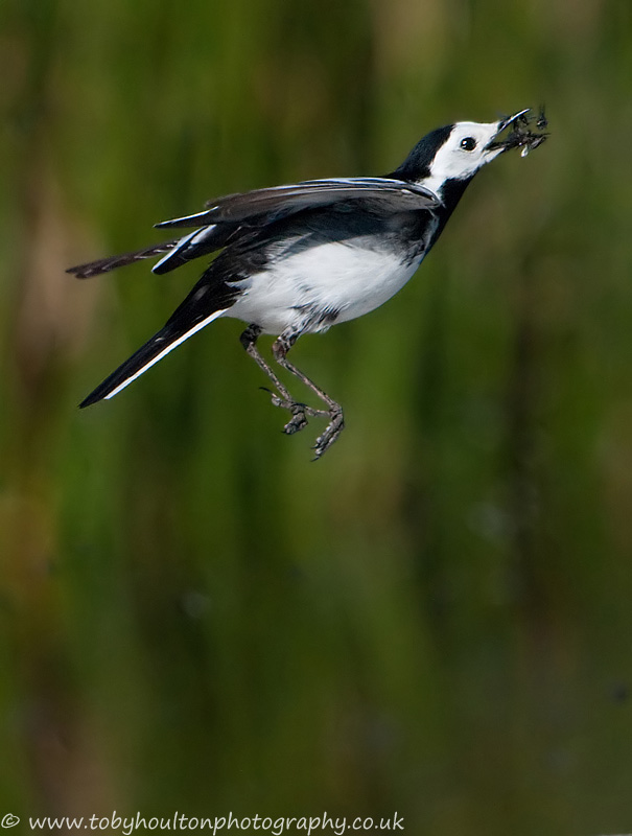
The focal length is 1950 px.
Input: How long is the pied wagtail seen at (314, 255) from one end to the other, in metres?
Output: My estimate is 0.175 metres.
